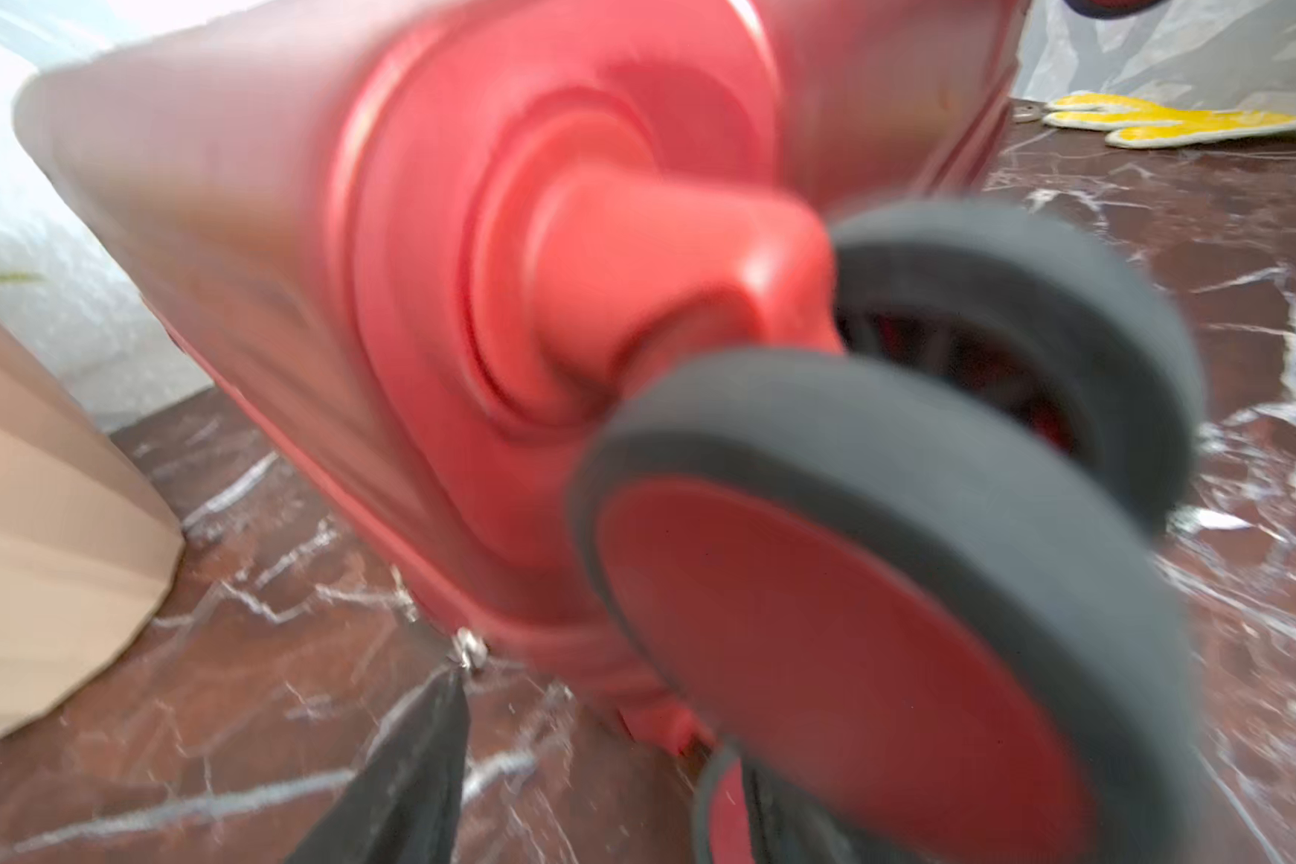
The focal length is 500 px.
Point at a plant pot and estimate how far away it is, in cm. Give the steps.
Position in the image: (36, 539)
Edges: (36, 362), (36, 717)
Size in the image = 717 - 362 = 355 px
Real size ≈ 19.4 cm
Depth = focal length × real size / size in the image = 500 × 19.4 / 355 = 27.3 cm
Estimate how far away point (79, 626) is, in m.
0.29
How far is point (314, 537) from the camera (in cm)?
34.9
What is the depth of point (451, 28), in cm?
6.5
